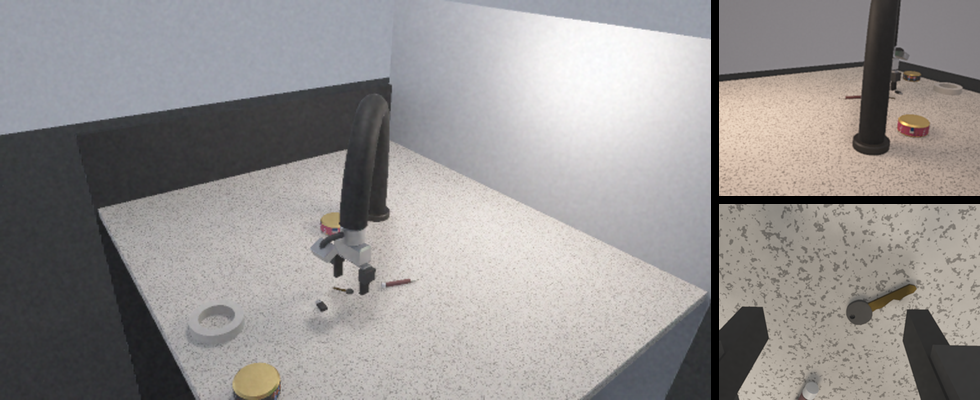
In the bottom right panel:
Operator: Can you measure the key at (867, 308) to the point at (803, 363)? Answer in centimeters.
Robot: Approx. 7.6 cm.
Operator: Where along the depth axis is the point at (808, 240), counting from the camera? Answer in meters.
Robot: Approx. 0.141 m.
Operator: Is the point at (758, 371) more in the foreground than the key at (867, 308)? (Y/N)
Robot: N.
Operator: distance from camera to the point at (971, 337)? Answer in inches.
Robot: Approx. 6.5 in.
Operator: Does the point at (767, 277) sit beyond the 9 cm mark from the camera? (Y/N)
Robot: Y.
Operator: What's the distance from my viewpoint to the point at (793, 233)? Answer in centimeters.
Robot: Approx. 13.9 cm.
